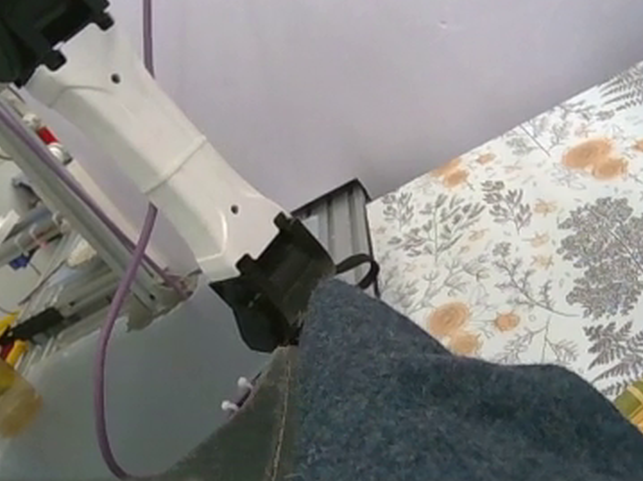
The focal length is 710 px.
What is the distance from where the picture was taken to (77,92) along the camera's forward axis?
45.6 cm

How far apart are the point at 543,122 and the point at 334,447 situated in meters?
0.714

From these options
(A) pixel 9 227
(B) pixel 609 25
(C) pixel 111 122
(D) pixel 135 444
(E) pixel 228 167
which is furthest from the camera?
(A) pixel 9 227

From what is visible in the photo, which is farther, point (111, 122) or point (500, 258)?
point (500, 258)

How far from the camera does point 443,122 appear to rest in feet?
2.683

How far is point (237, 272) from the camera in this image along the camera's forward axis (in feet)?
1.641

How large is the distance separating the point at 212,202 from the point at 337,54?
349 millimetres

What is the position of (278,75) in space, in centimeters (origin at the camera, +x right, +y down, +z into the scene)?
(-4.8, -18.3, 79.3)

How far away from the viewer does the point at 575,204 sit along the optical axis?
2.003 ft

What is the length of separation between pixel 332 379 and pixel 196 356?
2.199ft

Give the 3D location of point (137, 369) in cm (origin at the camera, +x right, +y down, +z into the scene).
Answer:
(-21.6, 15.1, 81.3)

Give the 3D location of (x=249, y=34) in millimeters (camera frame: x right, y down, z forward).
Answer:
(-77, -221, 768)

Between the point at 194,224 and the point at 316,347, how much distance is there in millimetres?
378

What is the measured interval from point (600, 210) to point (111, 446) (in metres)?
0.519

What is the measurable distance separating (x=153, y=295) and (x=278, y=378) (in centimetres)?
81.9

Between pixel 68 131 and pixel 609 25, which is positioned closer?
pixel 609 25

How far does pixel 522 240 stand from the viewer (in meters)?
0.612

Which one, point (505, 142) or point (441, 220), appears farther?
point (505, 142)

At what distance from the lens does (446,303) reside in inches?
23.61

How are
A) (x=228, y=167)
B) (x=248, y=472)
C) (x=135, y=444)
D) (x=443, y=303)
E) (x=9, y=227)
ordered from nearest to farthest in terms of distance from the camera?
(x=248, y=472) < (x=228, y=167) < (x=443, y=303) < (x=135, y=444) < (x=9, y=227)

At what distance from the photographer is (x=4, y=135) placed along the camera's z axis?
79.7cm

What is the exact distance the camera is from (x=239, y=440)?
0.092 metres

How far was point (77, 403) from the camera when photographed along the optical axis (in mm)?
826
